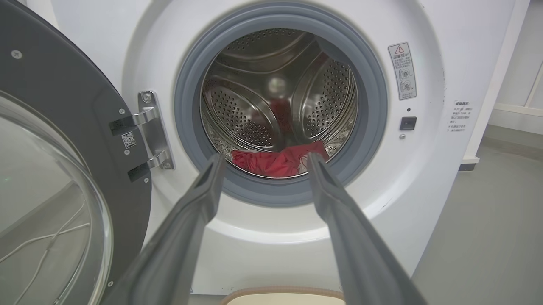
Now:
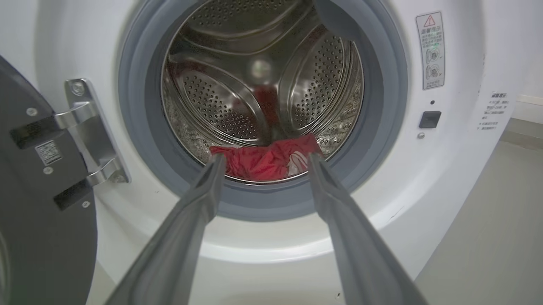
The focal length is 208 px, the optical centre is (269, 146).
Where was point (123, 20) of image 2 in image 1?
[183, 52]
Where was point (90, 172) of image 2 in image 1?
[149, 157]
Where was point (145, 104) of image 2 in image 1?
[191, 110]
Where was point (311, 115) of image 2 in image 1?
[321, 125]
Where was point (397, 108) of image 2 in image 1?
[379, 114]
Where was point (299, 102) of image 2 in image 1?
[310, 113]
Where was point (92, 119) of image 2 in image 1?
[154, 120]
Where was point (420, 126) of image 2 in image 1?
[400, 129]
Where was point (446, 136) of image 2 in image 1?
[423, 137]
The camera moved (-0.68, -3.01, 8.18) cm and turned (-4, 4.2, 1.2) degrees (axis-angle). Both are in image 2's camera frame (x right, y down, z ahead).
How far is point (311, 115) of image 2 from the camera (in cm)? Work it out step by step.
Same point in image 1: (321, 125)
Lens distortion: small
With the camera's turn undone = (321, 125) rotated by (4, -4.2, -1.2) degrees = (305, 110)
Parallax in x = 305 - 311 = -6 px, too small to triangulate
Depth by eye ≈ 67.6 cm
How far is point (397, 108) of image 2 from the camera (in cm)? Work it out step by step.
Same point in image 1: (379, 114)
Lens distortion: small
With the camera's turn undone = (379, 114) rotated by (4, -4.2, -1.2) degrees = (361, 98)
Parallax in x = 361 - 397 = -36 px
Pixels from centre = 361 - 269 = 92 px
Depth = (focal length × move right - pixels from centre × move ahead) / parallax = (208 × (-0.68) - 92 × 8.18) / (-36) = (-141.44 - 752.56) / (-36) = -894 / (-36) = 24.8 cm
